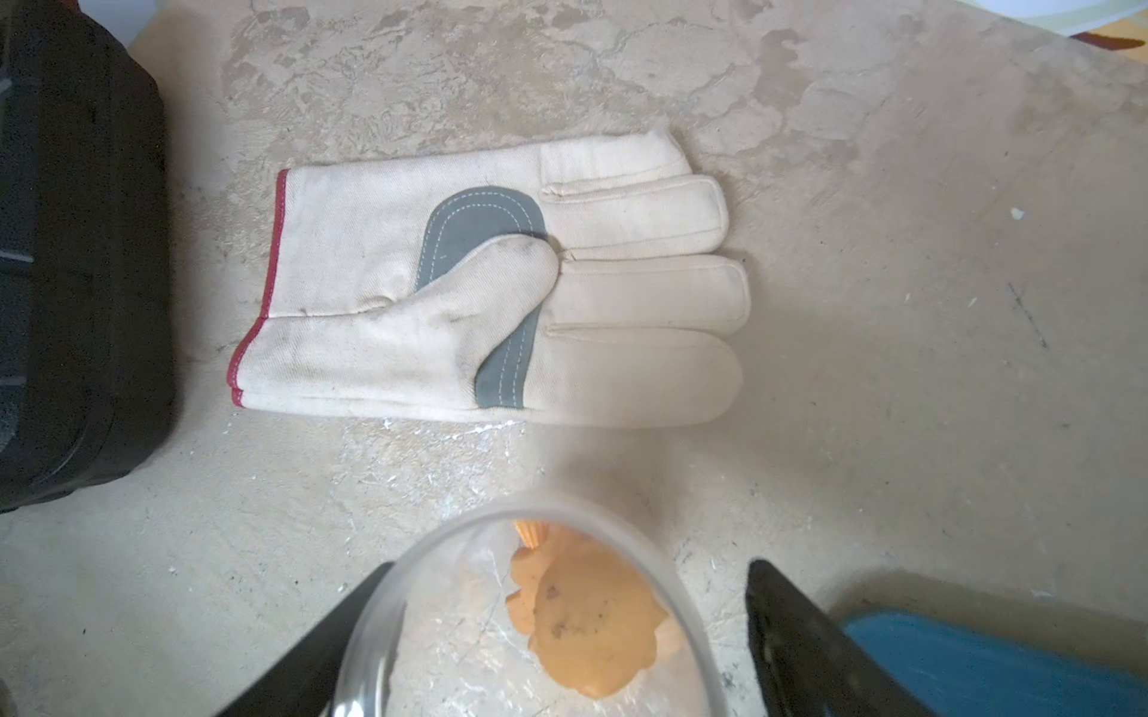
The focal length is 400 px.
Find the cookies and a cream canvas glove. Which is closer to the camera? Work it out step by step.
Cookies: at (590, 625), depth: about 12.0 cm
Cream canvas glove: at (497, 291), depth: about 18.8 cm
Comparison: 12.0 < 18.8
Closer: cookies
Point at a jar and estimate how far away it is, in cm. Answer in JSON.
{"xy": [434, 619], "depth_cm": 17.9}
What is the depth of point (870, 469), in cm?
17.1
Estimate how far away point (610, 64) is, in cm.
22.9
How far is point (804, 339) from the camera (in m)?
0.186
